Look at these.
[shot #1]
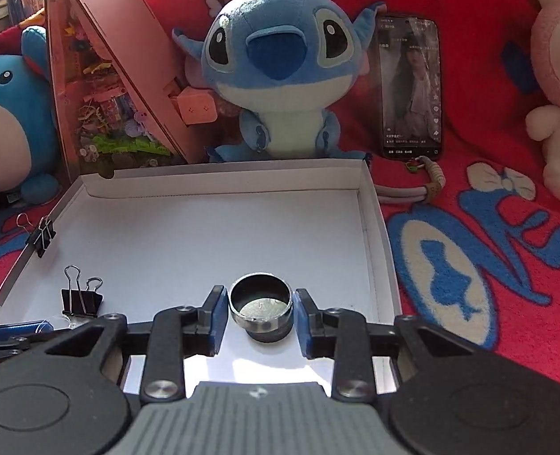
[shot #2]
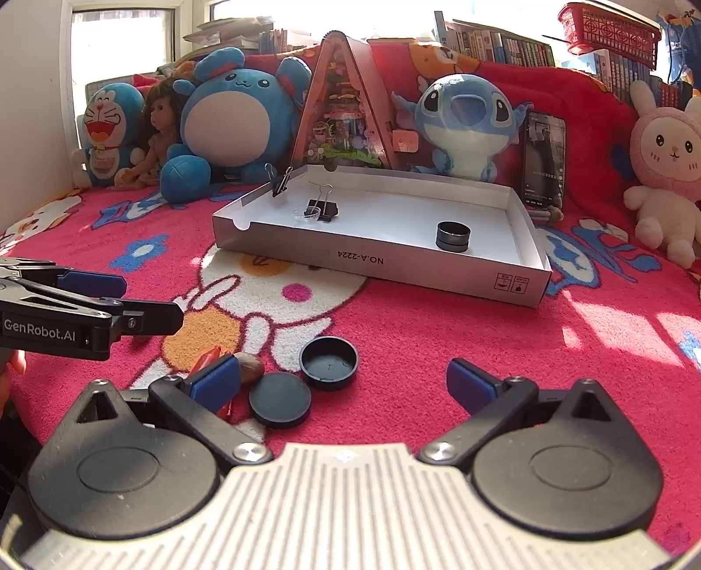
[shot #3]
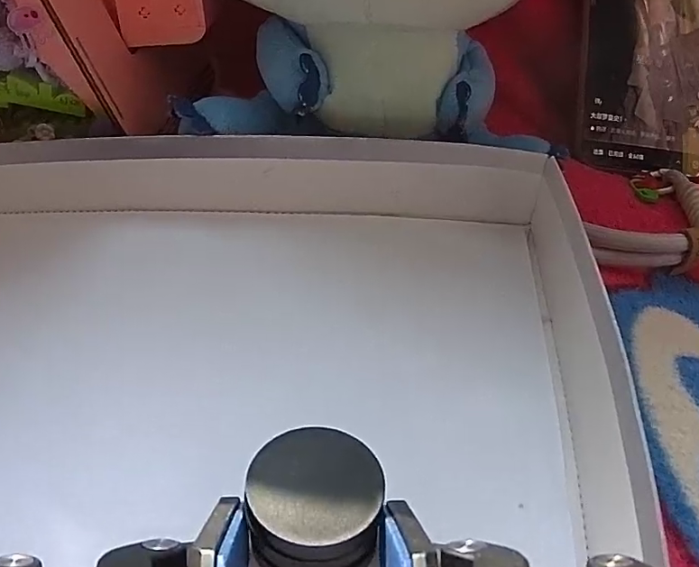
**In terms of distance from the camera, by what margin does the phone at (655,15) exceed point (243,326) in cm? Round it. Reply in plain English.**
7 centimeters more distance.

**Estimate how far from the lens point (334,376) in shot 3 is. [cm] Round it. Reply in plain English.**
Depth: 20 centimeters.

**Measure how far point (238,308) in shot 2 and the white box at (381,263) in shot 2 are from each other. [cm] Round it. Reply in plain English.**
11 centimeters

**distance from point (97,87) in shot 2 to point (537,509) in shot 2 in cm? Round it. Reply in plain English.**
Roughly 97 centimeters.

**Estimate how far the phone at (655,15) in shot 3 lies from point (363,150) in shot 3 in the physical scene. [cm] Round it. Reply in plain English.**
My estimate is 17 centimeters.

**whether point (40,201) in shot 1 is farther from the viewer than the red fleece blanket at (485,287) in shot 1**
Yes.

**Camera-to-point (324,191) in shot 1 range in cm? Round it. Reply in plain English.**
Estimated at 30 centimeters.

